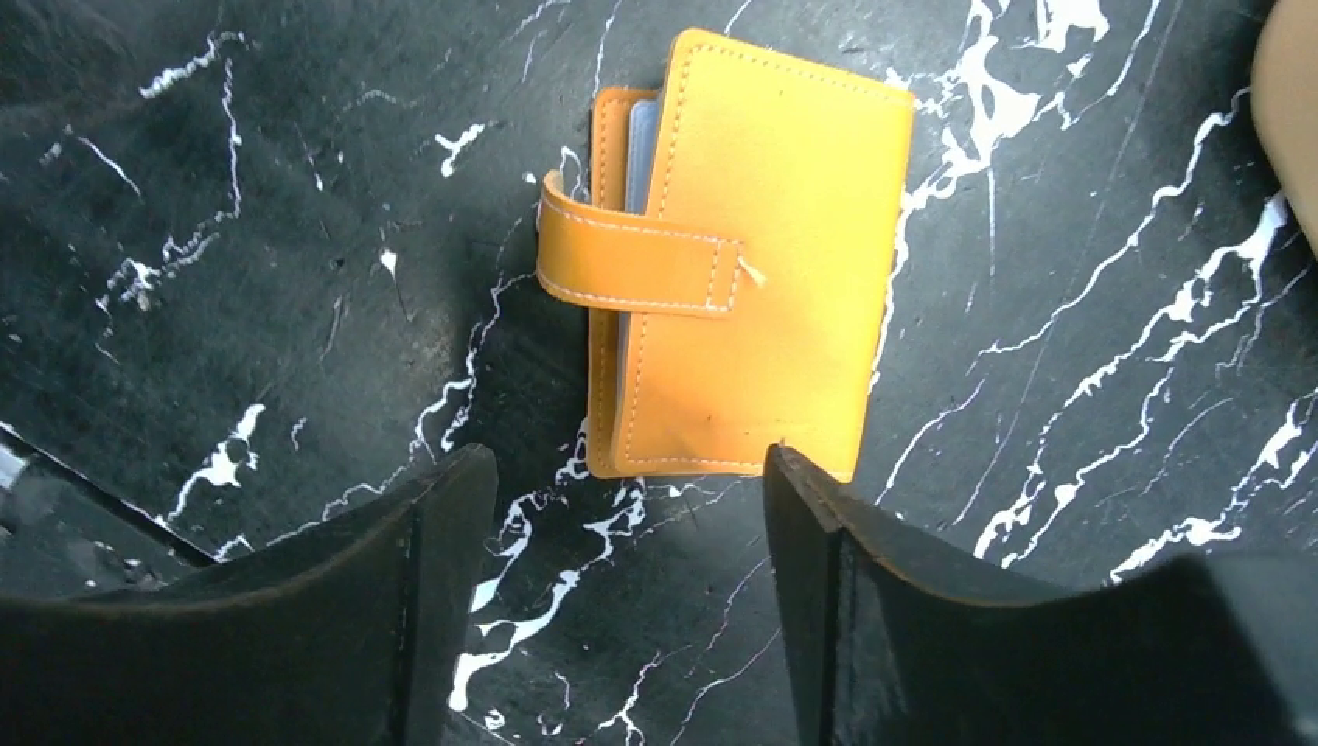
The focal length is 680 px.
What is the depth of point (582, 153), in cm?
17.8
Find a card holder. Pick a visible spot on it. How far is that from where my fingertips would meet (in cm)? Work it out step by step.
Where the fingertips would meet: pixel (624, 460), depth ≈ 14.9 cm
Card holder: pixel (743, 271), depth ≈ 16.4 cm
Ahead = object depth - fingertip depth = 16.4 - 14.9 = 1.5 cm
Right of the fingertips ≈ 2.8 cm
Down from the fingertips ≈ -4.4 cm
Straight-line distance = sqrt(ahead^2 + right^2 + down^2) = sqrt(1.5^2 + 2.8^2 + (-4.4)^2) = 5.4 cm
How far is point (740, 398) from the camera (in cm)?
17.3
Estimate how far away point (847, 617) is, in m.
0.086
